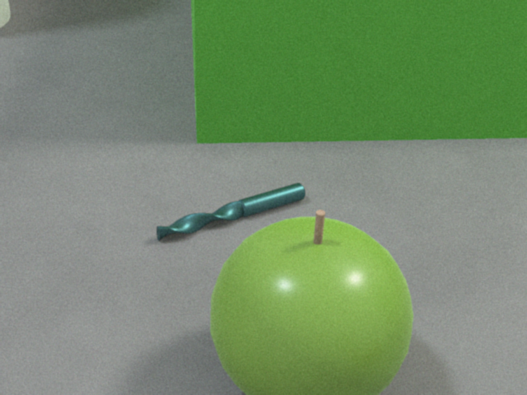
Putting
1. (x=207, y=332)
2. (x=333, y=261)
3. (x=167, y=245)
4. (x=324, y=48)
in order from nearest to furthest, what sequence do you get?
(x=333, y=261), (x=207, y=332), (x=167, y=245), (x=324, y=48)

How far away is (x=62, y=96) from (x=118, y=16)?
12.1 centimetres

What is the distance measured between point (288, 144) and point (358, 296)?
0.568ft

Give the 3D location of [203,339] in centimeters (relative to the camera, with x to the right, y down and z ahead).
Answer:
(-2.0, 4.8, 24.8)

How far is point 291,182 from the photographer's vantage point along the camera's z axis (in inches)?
12.99

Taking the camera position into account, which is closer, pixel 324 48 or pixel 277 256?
pixel 277 256

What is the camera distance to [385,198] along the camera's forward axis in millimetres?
322

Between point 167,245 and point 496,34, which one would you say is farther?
point 496,34

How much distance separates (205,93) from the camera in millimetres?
340

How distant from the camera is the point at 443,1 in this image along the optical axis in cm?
32.6

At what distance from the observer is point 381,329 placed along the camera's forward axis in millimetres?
195

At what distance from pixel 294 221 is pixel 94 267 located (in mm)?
98

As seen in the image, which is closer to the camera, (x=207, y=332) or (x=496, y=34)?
(x=207, y=332)

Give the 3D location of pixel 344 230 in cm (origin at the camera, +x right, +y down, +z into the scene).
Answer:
(2.3, 1.0, 21.1)

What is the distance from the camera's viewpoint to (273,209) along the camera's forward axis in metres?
0.312

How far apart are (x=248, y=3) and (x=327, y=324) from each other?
17.5 centimetres

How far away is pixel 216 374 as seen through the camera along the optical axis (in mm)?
235

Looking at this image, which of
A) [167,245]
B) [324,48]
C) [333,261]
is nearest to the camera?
[333,261]

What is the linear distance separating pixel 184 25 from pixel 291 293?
32.5 centimetres

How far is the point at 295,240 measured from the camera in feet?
0.671

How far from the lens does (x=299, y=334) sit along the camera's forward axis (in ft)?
0.623

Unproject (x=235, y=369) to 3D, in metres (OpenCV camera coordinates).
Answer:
(-0.008, 0.048, 0.203)
